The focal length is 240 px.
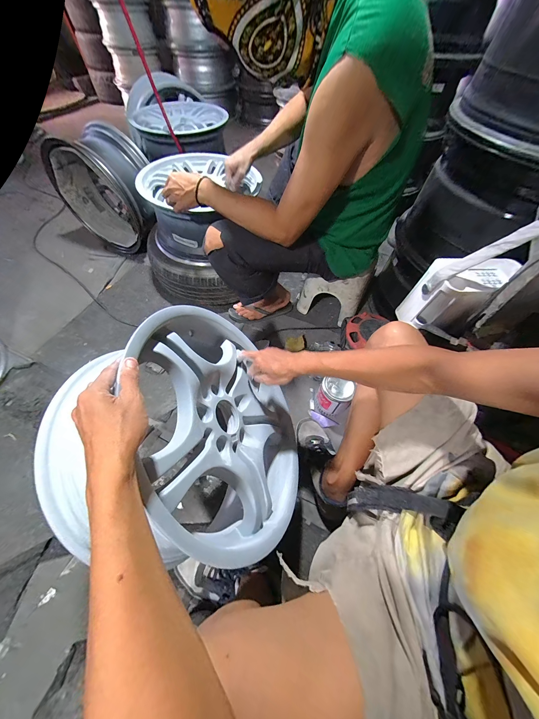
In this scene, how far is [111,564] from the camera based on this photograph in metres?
0.17

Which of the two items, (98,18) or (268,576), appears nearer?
(268,576)

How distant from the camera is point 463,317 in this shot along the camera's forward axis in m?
0.54

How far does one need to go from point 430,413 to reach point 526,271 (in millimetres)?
276

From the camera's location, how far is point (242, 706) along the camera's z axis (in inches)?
7.21

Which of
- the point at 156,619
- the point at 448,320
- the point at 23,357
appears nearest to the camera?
the point at 156,619

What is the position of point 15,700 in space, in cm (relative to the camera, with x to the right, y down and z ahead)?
(-49.8, 67.0, 47.7)

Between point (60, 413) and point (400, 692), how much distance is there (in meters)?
0.56

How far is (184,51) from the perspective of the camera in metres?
1.57

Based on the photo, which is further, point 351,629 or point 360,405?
point 360,405

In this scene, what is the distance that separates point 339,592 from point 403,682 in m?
0.09

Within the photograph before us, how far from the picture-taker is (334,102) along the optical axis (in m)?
0.39

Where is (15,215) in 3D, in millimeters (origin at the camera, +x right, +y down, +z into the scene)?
(-1324, -749, 1264)

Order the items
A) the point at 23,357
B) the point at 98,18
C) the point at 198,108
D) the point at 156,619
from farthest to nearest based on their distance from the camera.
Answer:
the point at 98,18 > the point at 198,108 > the point at 23,357 > the point at 156,619

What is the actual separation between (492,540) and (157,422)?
30.52 inches

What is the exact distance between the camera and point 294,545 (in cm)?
57.5

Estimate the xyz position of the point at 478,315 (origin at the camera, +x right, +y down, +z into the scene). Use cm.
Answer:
(42.0, -8.9, 48.7)

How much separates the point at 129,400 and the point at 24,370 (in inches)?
34.45

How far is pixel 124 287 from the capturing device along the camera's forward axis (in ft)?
3.43

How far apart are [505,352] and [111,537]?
1.421 feet

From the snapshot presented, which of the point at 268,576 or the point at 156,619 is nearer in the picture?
the point at 156,619

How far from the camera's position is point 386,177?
49.8 centimetres

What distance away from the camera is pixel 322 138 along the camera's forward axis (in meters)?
0.44
